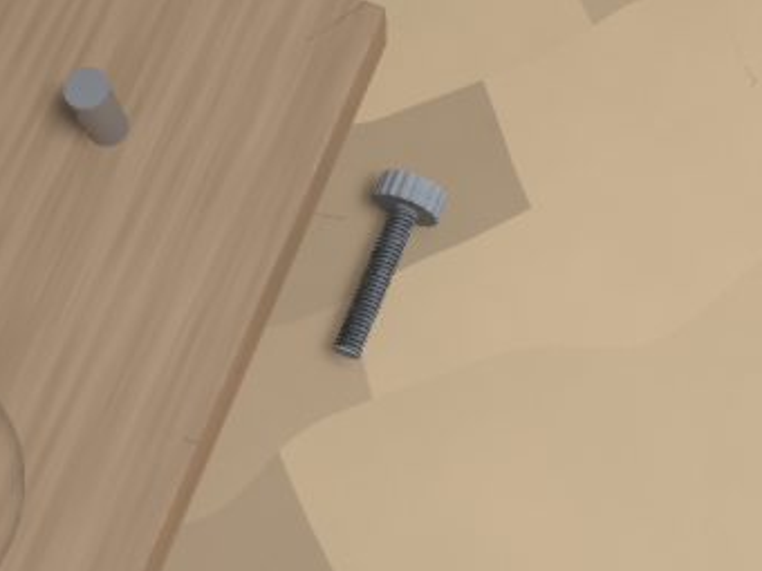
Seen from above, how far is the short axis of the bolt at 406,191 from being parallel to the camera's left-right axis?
26 degrees
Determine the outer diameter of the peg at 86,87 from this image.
0.9 cm
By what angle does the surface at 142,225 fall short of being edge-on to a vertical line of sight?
90 degrees
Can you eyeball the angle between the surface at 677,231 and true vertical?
90 degrees
